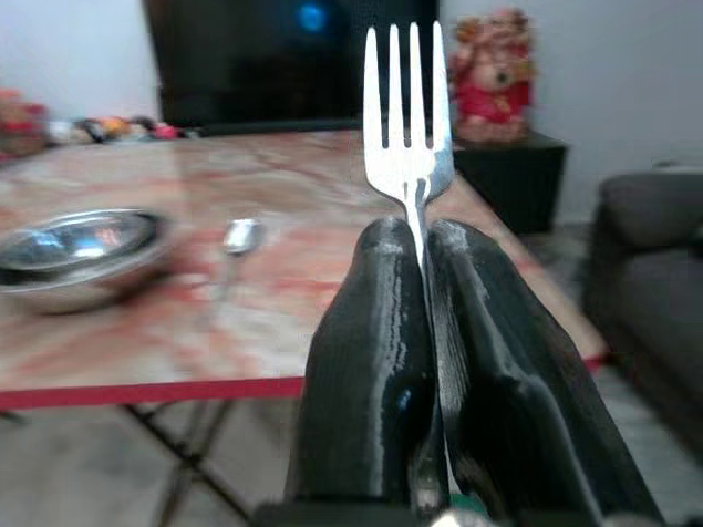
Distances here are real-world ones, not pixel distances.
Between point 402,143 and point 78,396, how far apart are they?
0.941ft

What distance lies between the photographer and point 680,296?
93.4cm

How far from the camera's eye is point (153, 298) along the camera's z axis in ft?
1.269

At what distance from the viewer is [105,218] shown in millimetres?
428

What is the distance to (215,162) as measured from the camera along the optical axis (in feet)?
2.810

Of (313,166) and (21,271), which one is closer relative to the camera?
(21,271)

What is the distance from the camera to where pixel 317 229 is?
509 millimetres

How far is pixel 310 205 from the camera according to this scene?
23.12 inches

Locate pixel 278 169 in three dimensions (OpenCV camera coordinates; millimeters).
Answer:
(-131, -168, 788)

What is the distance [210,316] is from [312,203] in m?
0.274

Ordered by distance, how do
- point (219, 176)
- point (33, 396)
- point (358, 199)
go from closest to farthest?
1. point (33, 396)
2. point (358, 199)
3. point (219, 176)

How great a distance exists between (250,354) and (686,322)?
949 millimetres

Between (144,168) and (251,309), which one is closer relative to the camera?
(251,309)

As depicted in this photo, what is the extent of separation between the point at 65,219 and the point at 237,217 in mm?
186

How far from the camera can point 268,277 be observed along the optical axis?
41.3 cm

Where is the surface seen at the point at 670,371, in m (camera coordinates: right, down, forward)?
(0.698, 0.236, 0.959)

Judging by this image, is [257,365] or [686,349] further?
[686,349]

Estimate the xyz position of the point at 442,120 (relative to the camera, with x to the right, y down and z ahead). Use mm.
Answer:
(25, -40, 122)

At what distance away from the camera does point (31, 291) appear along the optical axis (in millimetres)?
326

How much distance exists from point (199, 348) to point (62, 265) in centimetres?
13.7

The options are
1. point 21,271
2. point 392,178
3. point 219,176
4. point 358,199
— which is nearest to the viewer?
point 392,178

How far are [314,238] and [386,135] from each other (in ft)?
1.198

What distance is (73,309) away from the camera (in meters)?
0.354
